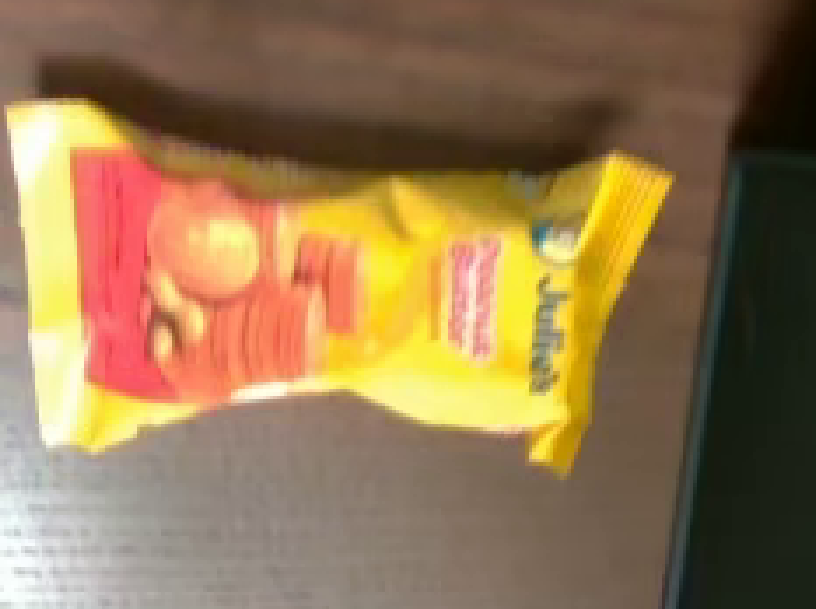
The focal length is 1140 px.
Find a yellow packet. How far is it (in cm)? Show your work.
Position in the image: (243, 278)
Opposite edges: (28, 270), (603, 327)
Size in the image = √((603 - 28)² + (327 - 270)²) = 578 px
Physical size ≈ 11.2 cm
Distance from the camera = focal length · physical size / size in the image = 1140 · 11.2 / 578 = 22.1 cm
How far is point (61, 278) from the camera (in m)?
0.213
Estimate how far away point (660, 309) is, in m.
0.262
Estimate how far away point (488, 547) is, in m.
0.264
